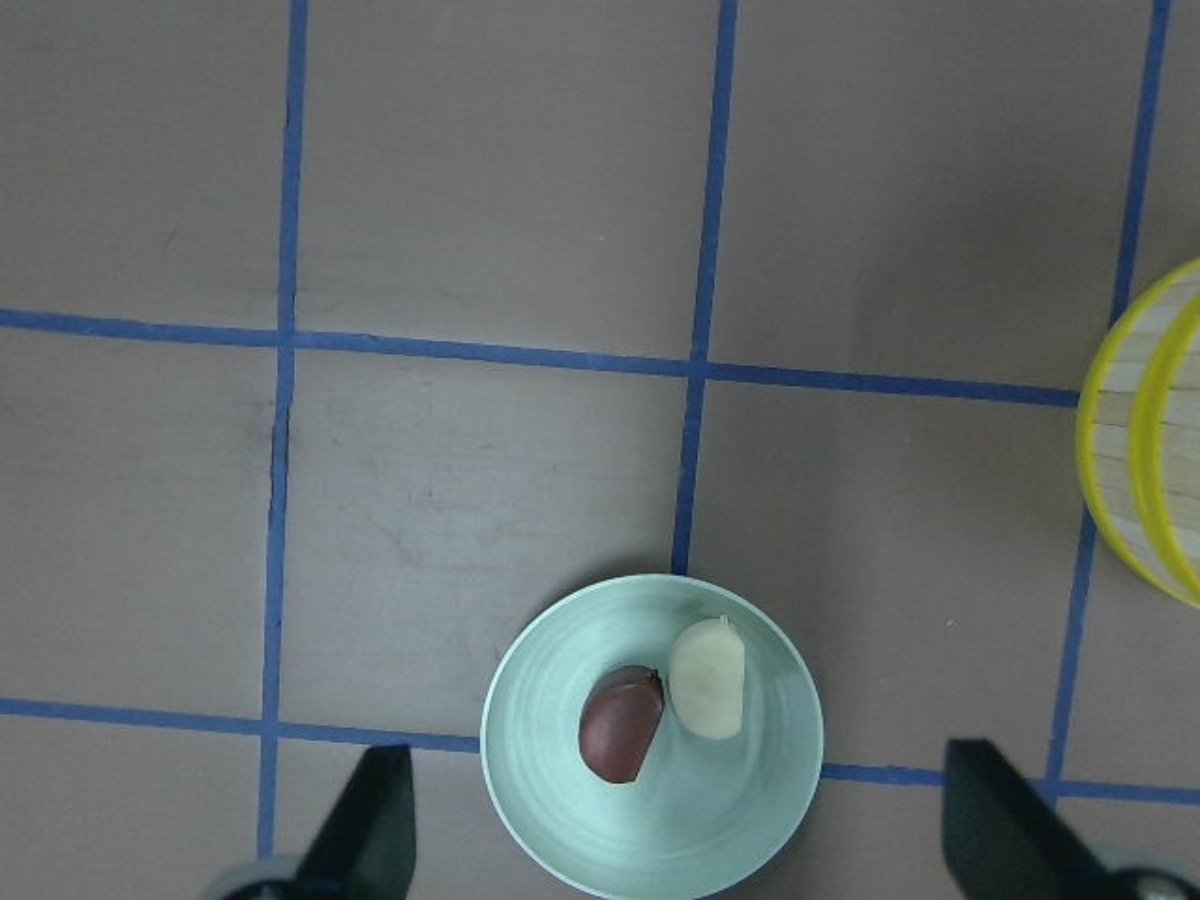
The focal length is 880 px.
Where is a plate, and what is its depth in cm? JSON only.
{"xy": [709, 807], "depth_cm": 54.0}
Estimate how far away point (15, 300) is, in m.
0.51
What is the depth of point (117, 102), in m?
0.49
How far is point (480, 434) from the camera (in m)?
0.52
